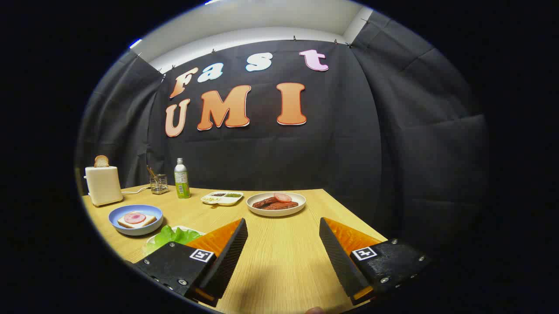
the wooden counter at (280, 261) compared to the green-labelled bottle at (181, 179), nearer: The wooden counter
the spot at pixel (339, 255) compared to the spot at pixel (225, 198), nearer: The spot at pixel (339, 255)
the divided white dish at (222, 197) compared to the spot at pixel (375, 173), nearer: The divided white dish at (222, 197)
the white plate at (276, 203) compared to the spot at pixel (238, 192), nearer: The white plate at (276, 203)
